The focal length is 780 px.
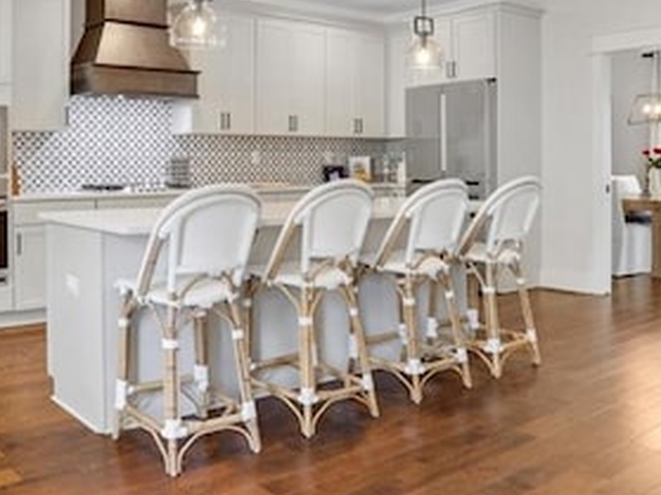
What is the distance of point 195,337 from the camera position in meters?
3.13

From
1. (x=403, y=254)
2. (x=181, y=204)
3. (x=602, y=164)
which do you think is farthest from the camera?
(x=602, y=164)

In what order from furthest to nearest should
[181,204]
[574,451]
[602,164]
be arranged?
1. [602,164]
2. [574,451]
3. [181,204]

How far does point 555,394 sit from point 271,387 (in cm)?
138

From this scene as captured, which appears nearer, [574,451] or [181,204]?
[181,204]

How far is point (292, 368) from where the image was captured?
363 centimetres

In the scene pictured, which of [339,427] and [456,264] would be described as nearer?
[339,427]

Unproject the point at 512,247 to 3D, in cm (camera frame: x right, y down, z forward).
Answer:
(93, -1, 413)

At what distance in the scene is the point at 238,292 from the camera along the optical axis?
2996 millimetres

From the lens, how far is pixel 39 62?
515 centimetres

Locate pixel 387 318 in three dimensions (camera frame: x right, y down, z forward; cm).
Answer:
(28, 35, 404)

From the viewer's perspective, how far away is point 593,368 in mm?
4265

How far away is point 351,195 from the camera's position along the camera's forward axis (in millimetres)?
3178

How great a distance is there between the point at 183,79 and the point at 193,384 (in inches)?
117

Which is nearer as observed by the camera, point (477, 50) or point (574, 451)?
point (574, 451)

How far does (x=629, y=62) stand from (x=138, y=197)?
5534 mm

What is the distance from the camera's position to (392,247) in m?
3.66

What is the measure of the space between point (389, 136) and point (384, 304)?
3.76 metres

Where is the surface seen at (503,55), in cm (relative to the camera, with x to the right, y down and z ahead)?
(138, -156, 626)

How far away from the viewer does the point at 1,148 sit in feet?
16.0

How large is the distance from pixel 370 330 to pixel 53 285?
5.11 ft

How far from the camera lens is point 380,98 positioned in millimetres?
7478

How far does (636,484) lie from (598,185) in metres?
3.88
